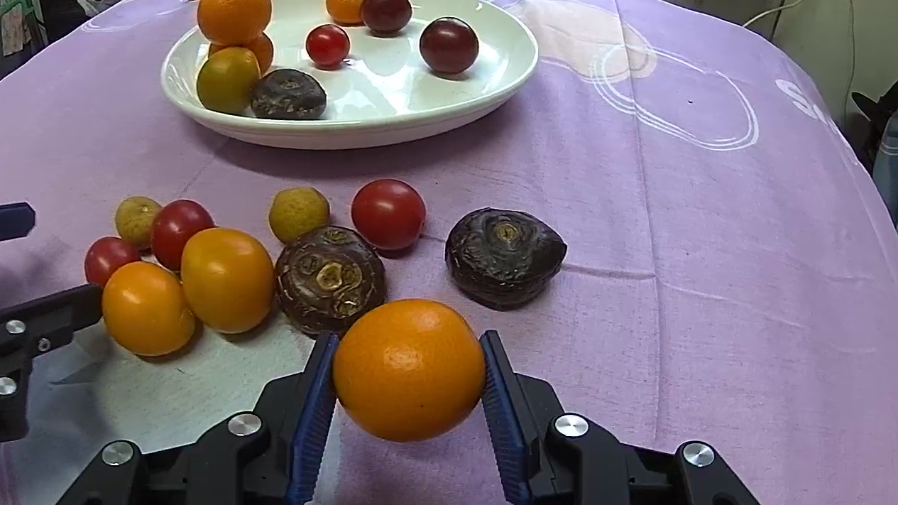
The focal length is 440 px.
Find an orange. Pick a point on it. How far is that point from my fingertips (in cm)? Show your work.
Where the fingertips would meet: at (413, 353), depth ≈ 12.9 cm
Orange: at (409, 368), depth ≈ 9.5 cm
Forward = object depth - fingertip depth = 9.5 - 12.9 = -3.4 cm
Right of the fingertips ≈ -0.1 cm
Down from the fingertips ≈ -0.6 cm
Total distance = √(forward² + right² + down²) = √((-3.4)² + (-0.1)² + (-0.6)²) = 3.5 cm
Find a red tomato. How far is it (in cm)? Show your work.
Pixel: (390, 212)
Edges: (362, 187), (415, 240)
Size in the image = √((415 - 362)² + (240 - 187)²) = 75 px
Real size ≈ 3.1 cm
Depth = focal length × real size / size in the image = 440 × 3.1 / 75 = 18.2 cm
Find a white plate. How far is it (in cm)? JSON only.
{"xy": [385, 96], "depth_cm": 26.2}
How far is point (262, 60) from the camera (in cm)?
25.3
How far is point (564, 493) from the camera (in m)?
0.062
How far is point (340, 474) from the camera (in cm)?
12.5
